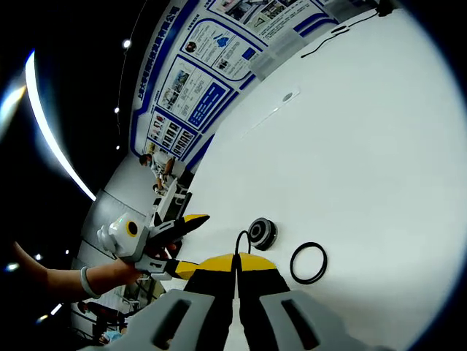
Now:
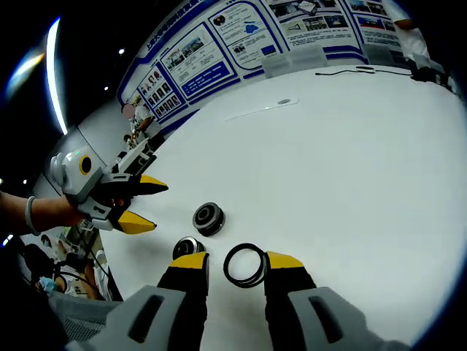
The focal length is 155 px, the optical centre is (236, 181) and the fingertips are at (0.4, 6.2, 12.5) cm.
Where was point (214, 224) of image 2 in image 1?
[268, 237]
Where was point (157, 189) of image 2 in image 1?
[200, 221]
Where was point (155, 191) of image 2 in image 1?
[199, 224]
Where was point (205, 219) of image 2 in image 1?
[259, 235]
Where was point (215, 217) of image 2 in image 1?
[268, 230]
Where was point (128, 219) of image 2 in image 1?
[184, 268]
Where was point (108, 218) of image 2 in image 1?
[165, 270]
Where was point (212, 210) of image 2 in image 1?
[263, 224]
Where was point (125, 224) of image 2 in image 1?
[183, 273]
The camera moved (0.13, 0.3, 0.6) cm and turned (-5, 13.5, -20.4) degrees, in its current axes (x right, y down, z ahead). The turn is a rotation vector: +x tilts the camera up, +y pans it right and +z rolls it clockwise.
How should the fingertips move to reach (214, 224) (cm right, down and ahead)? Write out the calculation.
In image 1: (268, 237)
Lens distortion: small
Corrected for the turn = (268, 237) rotated by (5, -13.5, 20.4) degrees = (213, 223)
Parallax in x = 213 - 214 = -1 px, too small to triangulate
Estimated depth ≈ 18.2 cm
Right of the camera ≈ -2.7 cm
Down from the camera ≈ 5.3 cm
From the fingertips = (right, down, depth) - fingertips = (-2.7, 5.3, 18.2) - (0.4, 6.2, 12.5) = (-3.1, -0.9, 5.7) cm
Would closing now pinch that exact spot? no
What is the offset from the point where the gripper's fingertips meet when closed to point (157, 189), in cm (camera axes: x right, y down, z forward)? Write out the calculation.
In image 1: (200, 221)
Lens distortion: small
Corrected for the turn = (200, 221) rotated by (5, -13.5, 20.4) degrees = (149, 187)
Parallax in x = 149 - 157 = -8 px, too small to triangulate
Estimated depth ≈ 21.7 cm
Right of the camera ≈ -12.2 cm
Down from the camera ≈ 1.2 cm
From the fingertips = (right, down, depth) - fingertips = (-12.2, 1.2, 21.7) - (0.4, 6.2, 12.5) = (-12.6, -5.0, 9.2) cm
Would closing now pinch that exact spot? no
